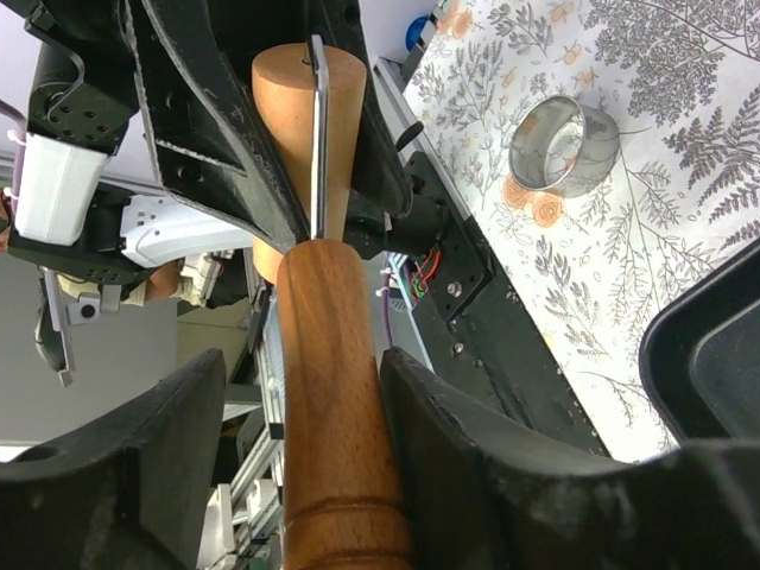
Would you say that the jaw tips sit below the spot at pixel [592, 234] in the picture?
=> Yes.
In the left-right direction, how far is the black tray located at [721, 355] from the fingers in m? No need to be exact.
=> Right: 0.23m.
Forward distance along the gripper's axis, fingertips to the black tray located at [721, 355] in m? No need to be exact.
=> 0.07m.
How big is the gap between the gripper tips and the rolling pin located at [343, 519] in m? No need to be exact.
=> 0.06m.
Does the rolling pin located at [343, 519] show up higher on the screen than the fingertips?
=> No.
